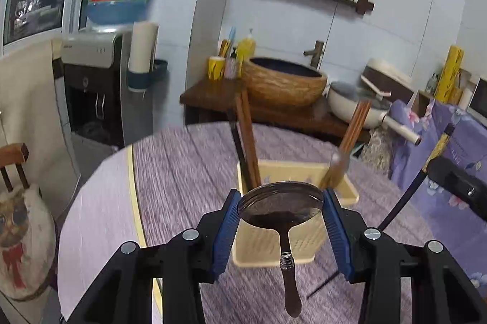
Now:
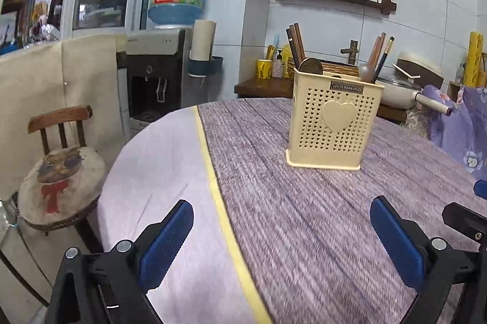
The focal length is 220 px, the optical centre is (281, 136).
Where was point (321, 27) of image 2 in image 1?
[284, 22]
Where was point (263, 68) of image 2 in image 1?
[215, 69]
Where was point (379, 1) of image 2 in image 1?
[355, 0]
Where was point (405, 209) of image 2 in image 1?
[356, 311]
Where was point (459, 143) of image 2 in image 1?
[423, 166]
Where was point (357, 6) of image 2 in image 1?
[329, 2]
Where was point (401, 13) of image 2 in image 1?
[377, 14]
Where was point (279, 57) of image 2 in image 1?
[233, 55]
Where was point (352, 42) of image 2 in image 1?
[318, 43]
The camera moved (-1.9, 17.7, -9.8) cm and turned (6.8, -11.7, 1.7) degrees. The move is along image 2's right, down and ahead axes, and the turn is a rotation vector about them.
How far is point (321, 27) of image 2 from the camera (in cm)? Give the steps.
Match in image 1: (284, 22)
Lens distortion: too large to triangulate
Depth by eye ≈ 120.3 cm
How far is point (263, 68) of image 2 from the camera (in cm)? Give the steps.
Match in image 1: (215, 69)
Lens distortion: too large to triangulate
Depth by eye ≈ 118.3 cm
